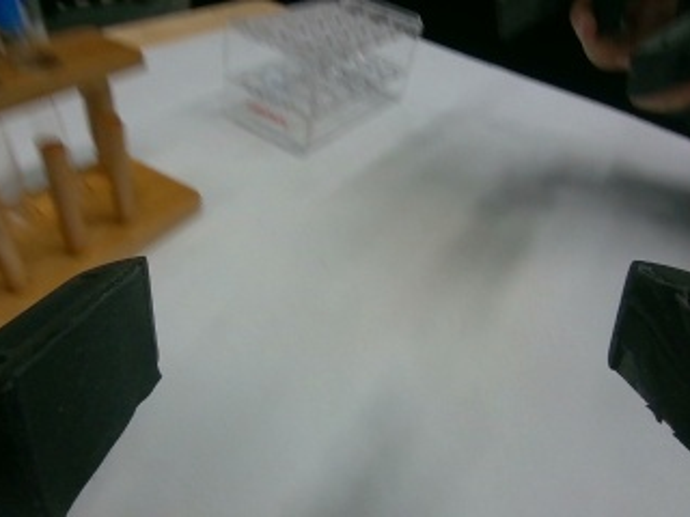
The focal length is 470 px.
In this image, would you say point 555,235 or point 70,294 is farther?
point 555,235

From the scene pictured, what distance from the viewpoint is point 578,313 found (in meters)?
0.271

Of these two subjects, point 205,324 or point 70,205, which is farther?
point 205,324

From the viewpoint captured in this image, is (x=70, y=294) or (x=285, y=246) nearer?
(x=70, y=294)

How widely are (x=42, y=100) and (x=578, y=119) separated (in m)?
0.477

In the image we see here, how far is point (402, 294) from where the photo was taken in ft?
0.846

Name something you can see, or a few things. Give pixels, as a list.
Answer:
- clear plastic rack [322,65]

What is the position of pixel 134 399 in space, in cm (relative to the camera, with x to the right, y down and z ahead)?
(-3.6, 2.4, 8.0)

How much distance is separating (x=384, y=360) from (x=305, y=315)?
4.5 cm

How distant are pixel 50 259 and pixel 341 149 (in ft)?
0.706

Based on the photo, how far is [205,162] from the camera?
31.8 cm

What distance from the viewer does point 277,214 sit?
289 mm

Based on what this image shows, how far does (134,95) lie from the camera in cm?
36.8

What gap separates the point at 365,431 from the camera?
19.4cm

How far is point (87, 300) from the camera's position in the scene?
0.069 meters

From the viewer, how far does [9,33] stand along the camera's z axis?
184mm

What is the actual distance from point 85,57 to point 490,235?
0.818 feet

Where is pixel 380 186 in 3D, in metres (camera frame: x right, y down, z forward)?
(0.025, -0.051, 0.332)
